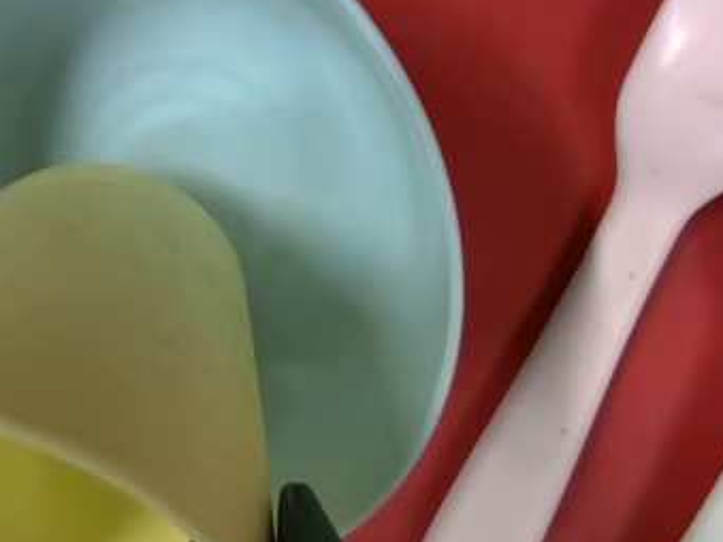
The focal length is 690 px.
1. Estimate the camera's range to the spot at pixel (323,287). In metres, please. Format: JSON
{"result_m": 0.145}
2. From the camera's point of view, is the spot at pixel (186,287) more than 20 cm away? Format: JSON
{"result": false}
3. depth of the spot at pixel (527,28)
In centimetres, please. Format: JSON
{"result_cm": 12.4}
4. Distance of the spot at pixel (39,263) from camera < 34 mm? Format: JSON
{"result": false}
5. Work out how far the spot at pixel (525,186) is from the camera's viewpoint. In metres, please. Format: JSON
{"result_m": 0.134}
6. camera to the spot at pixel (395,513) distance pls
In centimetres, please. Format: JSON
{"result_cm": 16.6}
